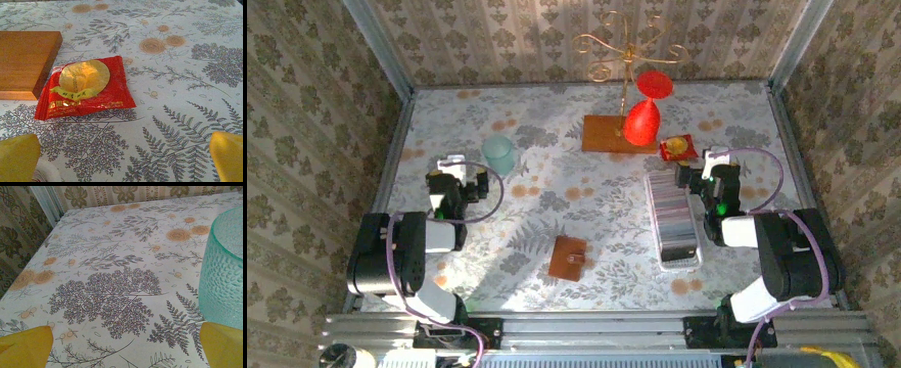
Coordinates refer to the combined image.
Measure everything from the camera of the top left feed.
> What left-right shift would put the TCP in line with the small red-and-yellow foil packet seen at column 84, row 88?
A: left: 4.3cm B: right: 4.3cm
A: left: 4.3cm
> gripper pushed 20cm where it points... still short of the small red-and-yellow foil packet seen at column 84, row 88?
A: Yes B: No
B: No
